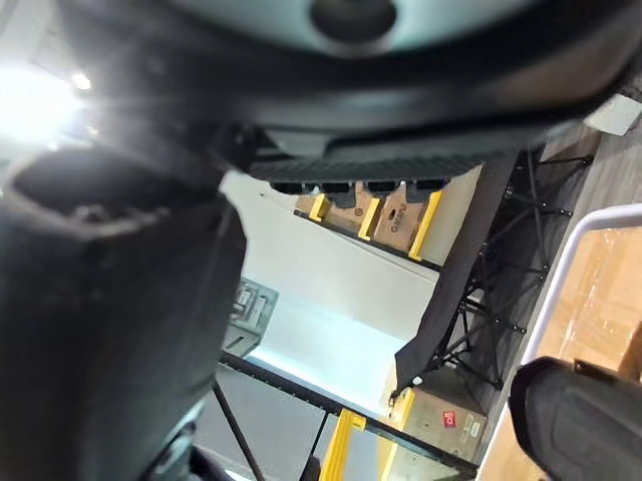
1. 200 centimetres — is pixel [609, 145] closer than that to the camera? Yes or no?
yes
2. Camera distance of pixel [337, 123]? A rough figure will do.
~0.06 metres
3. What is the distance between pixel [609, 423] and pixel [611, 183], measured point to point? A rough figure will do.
~1.39 metres
